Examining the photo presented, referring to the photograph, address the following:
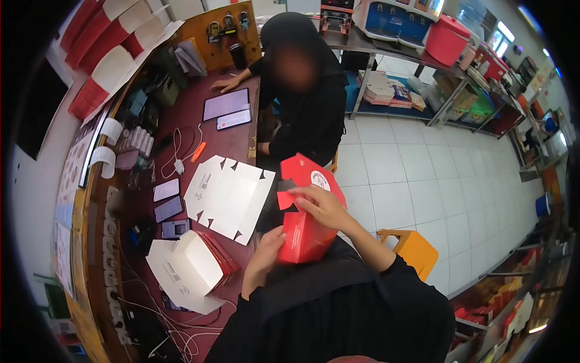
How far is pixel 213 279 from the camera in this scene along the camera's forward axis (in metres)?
0.453

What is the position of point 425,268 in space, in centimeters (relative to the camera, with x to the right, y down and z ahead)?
(73.9, 46.9, 80.9)

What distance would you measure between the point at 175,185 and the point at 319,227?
0.646 metres

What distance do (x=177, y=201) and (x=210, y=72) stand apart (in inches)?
31.93

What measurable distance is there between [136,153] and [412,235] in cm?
149.4

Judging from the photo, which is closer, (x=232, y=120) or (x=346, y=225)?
(x=346, y=225)

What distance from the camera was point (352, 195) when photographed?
1.535 metres

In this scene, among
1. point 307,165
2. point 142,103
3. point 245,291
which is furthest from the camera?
point 142,103

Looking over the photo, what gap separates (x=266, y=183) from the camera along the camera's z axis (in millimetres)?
685

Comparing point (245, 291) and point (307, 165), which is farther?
point (307, 165)

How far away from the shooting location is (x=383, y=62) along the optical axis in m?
2.001

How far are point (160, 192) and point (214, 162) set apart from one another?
12.04 inches

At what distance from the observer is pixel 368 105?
1596 millimetres

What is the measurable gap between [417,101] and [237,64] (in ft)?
5.979

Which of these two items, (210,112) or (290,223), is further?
(210,112)

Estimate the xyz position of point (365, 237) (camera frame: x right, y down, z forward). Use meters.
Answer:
(0.142, 0.106, 0.359)

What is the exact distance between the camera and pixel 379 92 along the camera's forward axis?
138.7cm

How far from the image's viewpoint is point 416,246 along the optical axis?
837 mm

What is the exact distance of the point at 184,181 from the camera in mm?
698

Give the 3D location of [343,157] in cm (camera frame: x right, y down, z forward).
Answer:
(40.5, -26.3, 159.4)

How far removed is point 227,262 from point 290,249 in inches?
10.51

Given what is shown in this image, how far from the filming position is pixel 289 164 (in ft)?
1.446

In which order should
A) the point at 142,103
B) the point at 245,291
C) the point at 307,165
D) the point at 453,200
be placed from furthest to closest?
the point at 453,200 → the point at 142,103 → the point at 307,165 → the point at 245,291
